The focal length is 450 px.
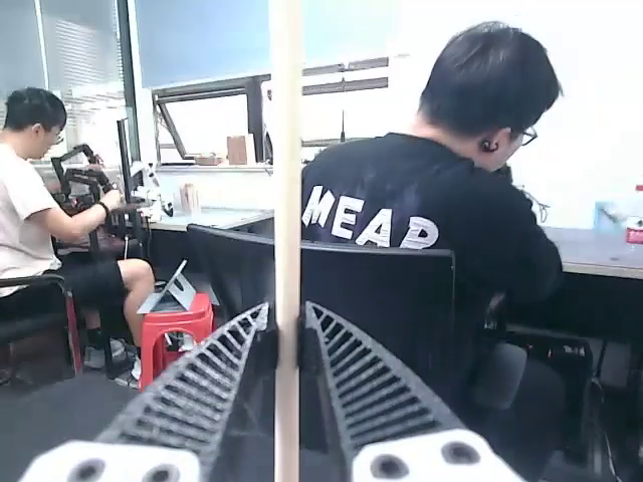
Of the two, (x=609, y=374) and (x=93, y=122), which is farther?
(x=93, y=122)

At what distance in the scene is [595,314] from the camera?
4.717 feet

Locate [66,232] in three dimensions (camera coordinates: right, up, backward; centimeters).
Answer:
(-100.3, 3.4, -172.0)

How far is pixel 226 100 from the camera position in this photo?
8.317ft

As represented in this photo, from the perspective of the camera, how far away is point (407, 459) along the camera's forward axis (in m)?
0.073

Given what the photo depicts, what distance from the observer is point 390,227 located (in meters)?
0.685

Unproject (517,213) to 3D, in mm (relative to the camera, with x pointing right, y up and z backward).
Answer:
(265, 40, -649)

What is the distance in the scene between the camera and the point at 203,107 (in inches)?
102.96

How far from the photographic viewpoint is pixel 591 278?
55.39 inches

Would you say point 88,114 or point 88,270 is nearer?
point 88,270

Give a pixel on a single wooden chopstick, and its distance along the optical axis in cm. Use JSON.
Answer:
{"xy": [286, 151], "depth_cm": 12.2}

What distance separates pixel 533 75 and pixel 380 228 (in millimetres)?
313

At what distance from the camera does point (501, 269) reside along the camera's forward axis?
657 millimetres

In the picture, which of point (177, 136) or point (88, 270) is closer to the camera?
point (88, 270)

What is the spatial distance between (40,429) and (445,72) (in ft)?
2.428

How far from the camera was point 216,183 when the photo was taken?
256.3 centimetres

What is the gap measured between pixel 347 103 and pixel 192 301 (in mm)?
1171

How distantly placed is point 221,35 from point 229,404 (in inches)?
106.47
